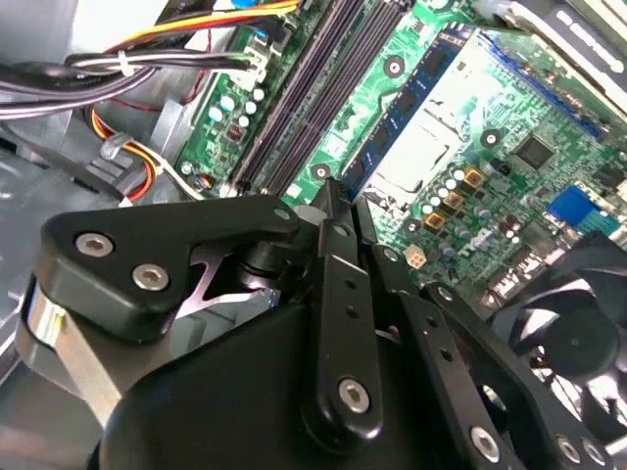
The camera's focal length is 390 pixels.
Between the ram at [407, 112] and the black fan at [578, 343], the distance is 143 mm.
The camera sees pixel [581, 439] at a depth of 83 mm.
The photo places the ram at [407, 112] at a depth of 156 mm.
